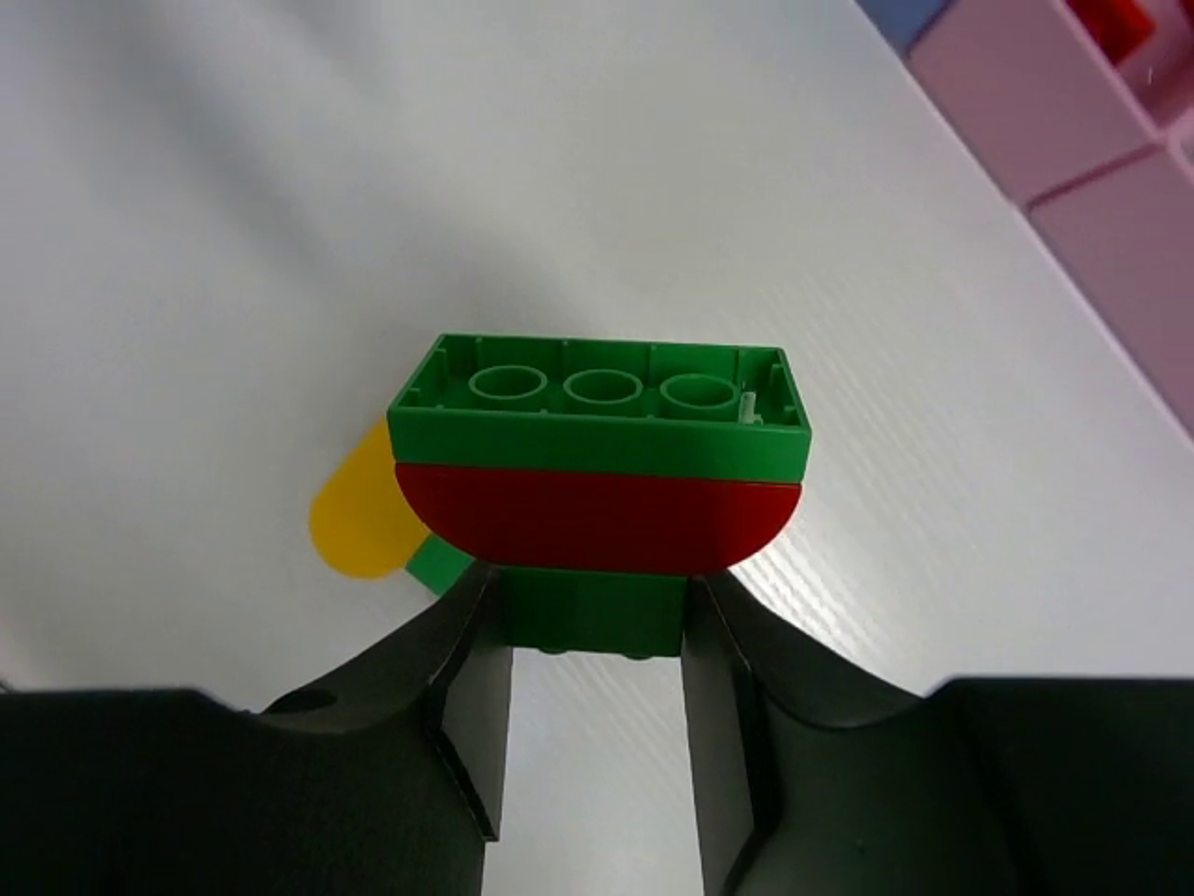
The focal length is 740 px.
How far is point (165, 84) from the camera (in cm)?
26.8
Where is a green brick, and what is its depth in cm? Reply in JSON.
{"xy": [512, 402], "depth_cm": 11.5}
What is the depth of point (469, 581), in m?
0.12
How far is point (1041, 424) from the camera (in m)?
0.28
